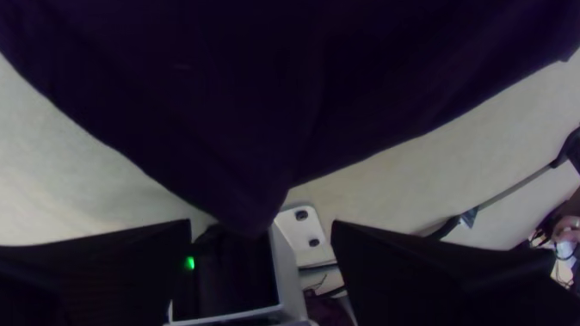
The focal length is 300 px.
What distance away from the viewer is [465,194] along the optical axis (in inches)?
8.42

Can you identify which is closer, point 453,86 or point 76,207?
point 453,86

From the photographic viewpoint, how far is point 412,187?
184mm

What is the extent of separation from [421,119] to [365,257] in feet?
0.192

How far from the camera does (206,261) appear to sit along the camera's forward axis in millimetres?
156

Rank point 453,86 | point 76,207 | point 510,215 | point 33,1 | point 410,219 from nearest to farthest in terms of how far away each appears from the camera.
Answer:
point 33,1 < point 453,86 < point 76,207 < point 410,219 < point 510,215

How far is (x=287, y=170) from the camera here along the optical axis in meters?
0.127

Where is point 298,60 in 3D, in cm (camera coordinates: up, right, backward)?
(3.5, 0.3, -9.9)

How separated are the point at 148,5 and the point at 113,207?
0.116 metres

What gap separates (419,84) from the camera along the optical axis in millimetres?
98

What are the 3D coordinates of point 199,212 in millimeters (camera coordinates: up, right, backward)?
(-28, -50, -158)

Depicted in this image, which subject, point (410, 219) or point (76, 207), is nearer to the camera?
point (76, 207)

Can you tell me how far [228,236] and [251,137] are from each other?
74 millimetres

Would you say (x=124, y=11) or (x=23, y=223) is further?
(x=23, y=223)

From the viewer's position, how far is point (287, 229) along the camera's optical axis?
0.183 meters

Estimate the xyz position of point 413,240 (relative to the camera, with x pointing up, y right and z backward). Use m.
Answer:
(-0.021, 0.033, -0.073)

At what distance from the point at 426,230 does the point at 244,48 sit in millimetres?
226

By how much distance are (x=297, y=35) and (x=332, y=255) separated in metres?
0.184

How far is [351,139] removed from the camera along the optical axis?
0.382ft

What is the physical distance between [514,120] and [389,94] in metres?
0.131

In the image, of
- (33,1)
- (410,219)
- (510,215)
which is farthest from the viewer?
(510,215)

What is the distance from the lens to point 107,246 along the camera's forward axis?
0.059 meters

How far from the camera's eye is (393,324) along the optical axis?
0.072m
